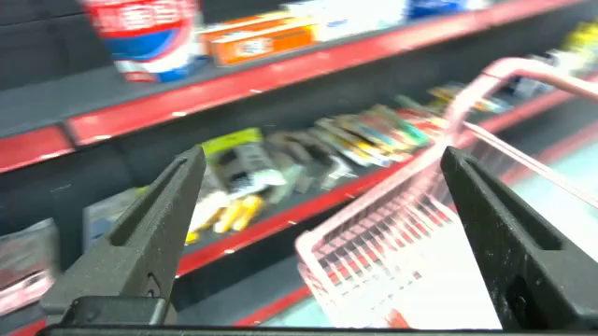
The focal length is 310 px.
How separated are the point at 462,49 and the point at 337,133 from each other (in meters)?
0.660

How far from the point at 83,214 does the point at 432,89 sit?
4.250 ft

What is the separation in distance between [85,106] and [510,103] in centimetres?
130.6

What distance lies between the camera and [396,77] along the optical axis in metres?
1.146

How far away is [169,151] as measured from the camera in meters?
0.927

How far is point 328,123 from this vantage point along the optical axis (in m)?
1.064

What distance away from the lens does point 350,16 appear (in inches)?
24.18

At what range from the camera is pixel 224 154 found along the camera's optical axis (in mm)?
890

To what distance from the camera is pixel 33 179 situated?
81.4cm

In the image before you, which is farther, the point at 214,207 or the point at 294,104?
the point at 294,104

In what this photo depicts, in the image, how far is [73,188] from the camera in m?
0.876

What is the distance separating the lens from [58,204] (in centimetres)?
88.2

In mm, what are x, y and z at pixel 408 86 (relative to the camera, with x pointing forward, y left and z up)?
(1198, -439, 326)

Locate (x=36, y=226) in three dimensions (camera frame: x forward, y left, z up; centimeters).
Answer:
(85.3, 71.5, -15.5)

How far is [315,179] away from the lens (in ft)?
2.903

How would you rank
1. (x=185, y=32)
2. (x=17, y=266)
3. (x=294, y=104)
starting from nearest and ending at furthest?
(x=185, y=32)
(x=17, y=266)
(x=294, y=104)

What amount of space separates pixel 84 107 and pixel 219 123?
0.478 metres

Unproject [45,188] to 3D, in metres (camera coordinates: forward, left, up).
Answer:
(0.839, 0.682, -0.049)

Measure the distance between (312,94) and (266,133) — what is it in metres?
0.199

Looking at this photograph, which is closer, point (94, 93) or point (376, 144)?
point (94, 93)

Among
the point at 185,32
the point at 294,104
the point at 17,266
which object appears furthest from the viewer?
the point at 294,104

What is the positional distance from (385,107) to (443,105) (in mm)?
218

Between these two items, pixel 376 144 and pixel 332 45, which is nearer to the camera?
pixel 332 45
